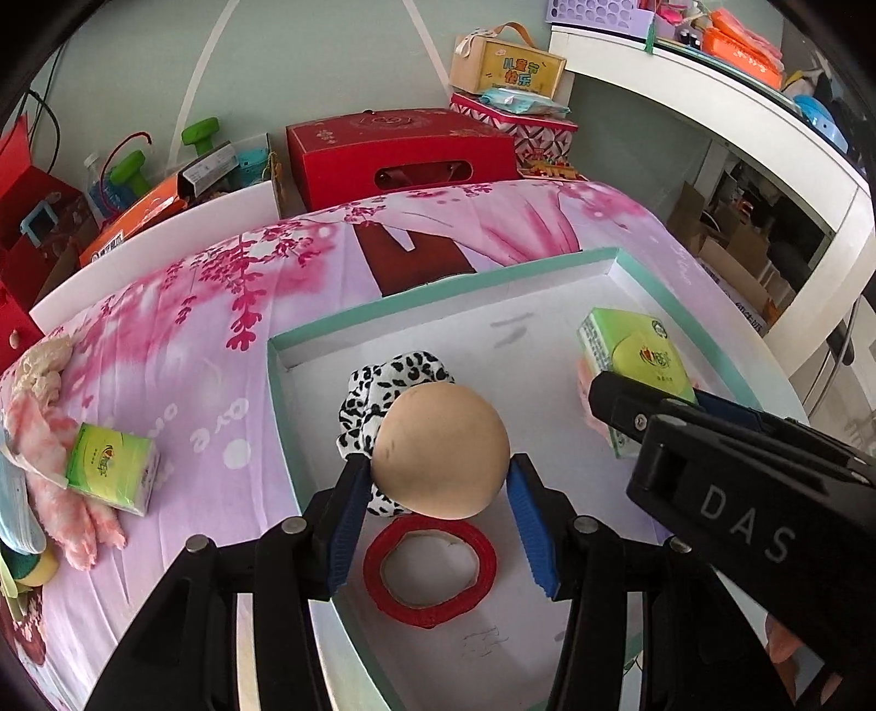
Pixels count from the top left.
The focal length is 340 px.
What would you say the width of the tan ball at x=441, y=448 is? About 4.6 centimeters.
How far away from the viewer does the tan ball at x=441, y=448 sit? About 10.9 centimeters.
